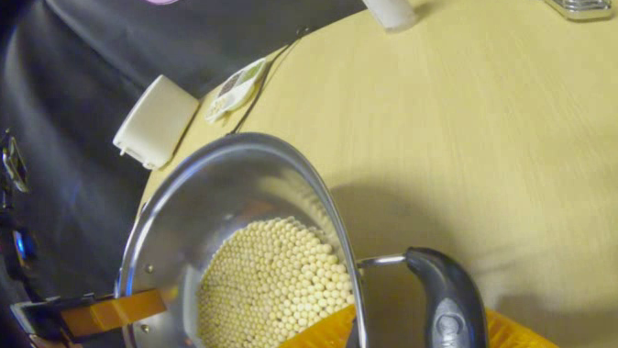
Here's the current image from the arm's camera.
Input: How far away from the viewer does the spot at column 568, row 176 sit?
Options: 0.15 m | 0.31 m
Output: 0.15 m
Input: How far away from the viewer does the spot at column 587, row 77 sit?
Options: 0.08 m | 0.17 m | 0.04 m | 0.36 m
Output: 0.17 m
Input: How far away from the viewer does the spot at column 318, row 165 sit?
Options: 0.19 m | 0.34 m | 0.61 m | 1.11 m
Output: 0.34 m
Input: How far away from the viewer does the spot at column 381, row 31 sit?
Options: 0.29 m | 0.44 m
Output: 0.44 m
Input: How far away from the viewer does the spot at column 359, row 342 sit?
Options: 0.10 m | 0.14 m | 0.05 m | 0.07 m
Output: 0.10 m
